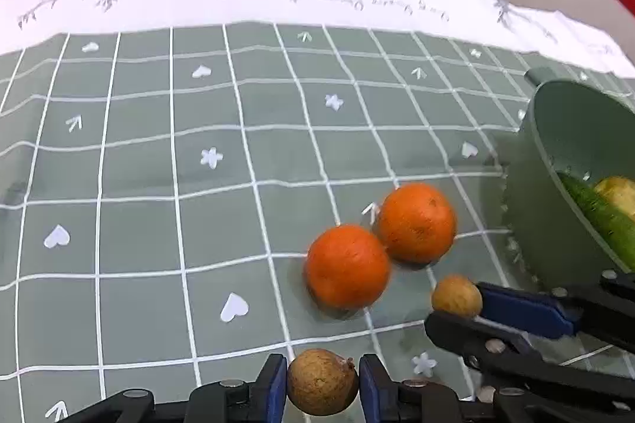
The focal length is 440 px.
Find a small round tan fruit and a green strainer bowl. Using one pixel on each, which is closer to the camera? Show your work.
Small round tan fruit: pixel (455, 294), depth ≈ 19.3 cm
Green strainer bowl: pixel (576, 129), depth ≈ 30.8 cm
Depths: 19.3 < 30.8
Answer: small round tan fruit
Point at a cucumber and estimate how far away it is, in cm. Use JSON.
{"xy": [625, 238], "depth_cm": 19.6}
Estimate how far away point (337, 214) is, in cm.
26.4
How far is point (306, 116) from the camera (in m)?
0.301
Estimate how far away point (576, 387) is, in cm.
11.8
